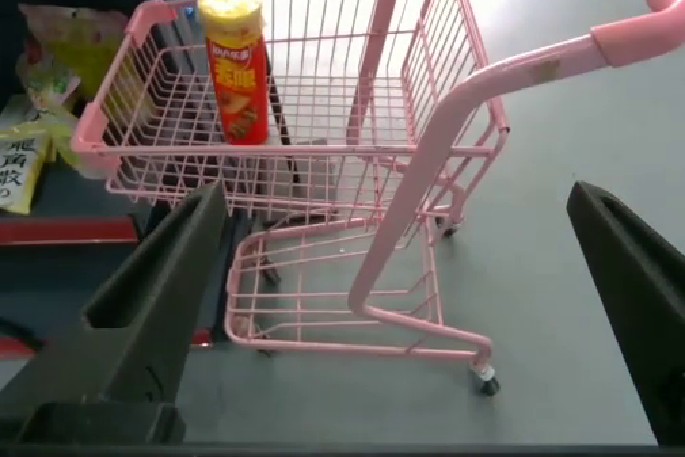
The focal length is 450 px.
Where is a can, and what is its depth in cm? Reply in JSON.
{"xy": [228, 4], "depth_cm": 47.5}
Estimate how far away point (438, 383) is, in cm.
101.2
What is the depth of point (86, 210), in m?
0.685
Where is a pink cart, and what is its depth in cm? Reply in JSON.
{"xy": [303, 271], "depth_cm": 114.9}
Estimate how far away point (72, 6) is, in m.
0.688
